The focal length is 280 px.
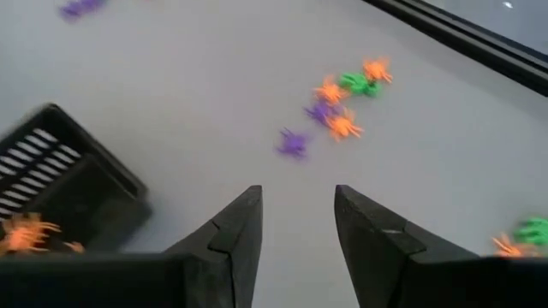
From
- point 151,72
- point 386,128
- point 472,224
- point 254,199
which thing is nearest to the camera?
point 254,199

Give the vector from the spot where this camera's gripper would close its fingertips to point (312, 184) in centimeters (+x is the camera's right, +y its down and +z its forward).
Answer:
(2.0, 0.8, 11.7)

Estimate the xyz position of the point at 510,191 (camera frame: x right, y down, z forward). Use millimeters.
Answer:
(184, 31, 215)

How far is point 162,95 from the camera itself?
0.270 metres

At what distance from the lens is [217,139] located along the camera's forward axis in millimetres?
248

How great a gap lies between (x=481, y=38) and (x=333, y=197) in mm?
216

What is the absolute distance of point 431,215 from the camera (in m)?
0.211

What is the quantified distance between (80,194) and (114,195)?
2.9 cm

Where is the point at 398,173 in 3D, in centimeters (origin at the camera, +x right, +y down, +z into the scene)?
(10.1, 1.7, 22.6)

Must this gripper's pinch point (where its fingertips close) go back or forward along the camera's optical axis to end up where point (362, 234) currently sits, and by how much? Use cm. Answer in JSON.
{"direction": "back", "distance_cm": 2.8}

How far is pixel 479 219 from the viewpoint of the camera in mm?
208

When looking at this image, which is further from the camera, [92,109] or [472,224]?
[92,109]

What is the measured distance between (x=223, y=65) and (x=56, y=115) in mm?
148

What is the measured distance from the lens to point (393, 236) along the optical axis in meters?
0.066

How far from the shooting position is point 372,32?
0.289m

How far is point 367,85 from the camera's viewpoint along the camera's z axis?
258mm

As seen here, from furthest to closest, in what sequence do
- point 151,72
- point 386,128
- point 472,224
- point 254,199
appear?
point 151,72
point 386,128
point 472,224
point 254,199

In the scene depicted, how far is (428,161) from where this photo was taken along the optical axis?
229 mm

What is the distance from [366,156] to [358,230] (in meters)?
0.159

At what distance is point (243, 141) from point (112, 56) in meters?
0.177

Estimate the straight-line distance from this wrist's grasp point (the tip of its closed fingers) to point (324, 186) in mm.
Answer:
120

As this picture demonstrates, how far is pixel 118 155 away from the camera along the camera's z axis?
9.68 inches

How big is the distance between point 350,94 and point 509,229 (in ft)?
0.526

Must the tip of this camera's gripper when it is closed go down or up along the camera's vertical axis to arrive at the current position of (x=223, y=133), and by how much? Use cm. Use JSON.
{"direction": "up", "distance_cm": 3.5}

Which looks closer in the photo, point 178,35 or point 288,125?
point 288,125

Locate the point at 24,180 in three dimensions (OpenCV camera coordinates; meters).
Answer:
(-0.194, 0.022, 0.214)

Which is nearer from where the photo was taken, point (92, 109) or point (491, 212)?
point (491, 212)
